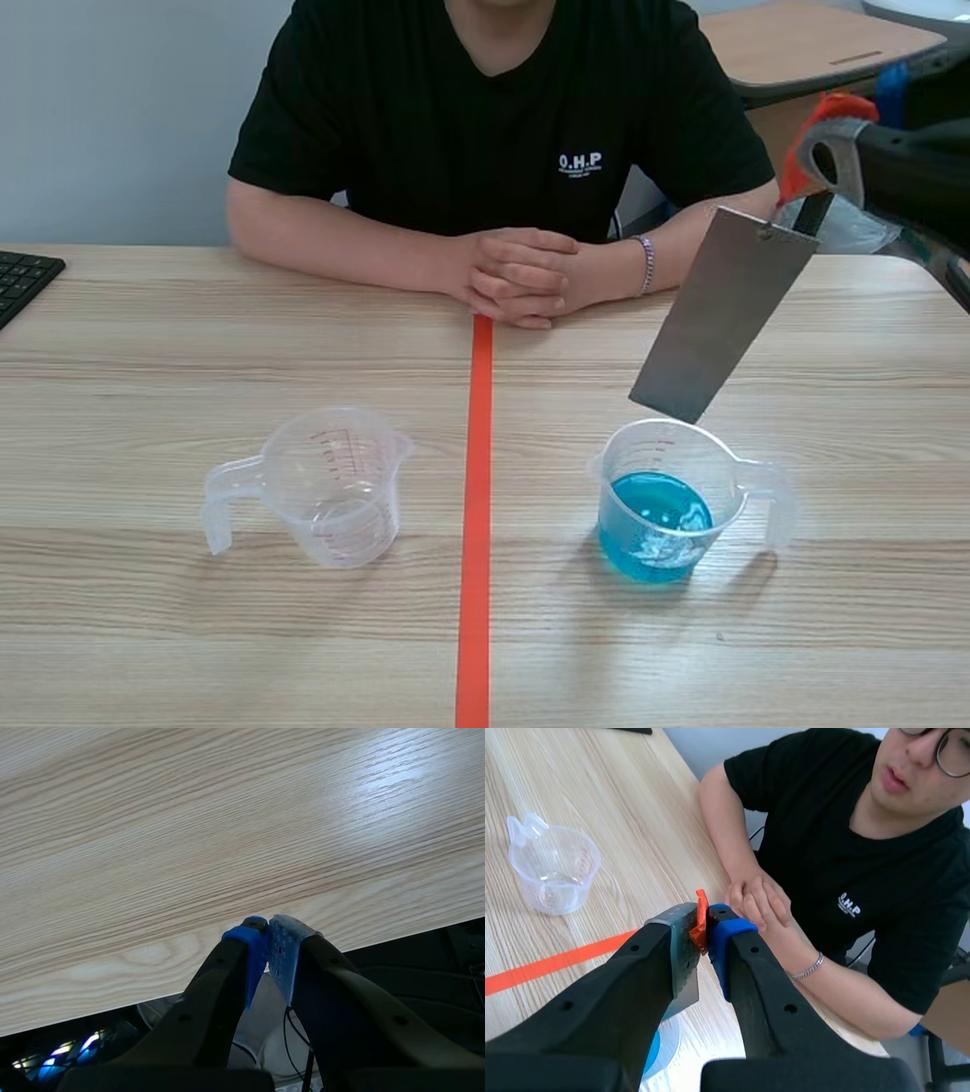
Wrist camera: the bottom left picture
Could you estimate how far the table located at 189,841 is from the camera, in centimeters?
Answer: 19.6 cm
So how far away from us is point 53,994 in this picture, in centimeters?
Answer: 20.3 cm
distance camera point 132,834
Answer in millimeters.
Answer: 206 mm
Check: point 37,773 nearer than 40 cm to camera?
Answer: Yep
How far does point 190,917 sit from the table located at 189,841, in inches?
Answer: 2.0 in
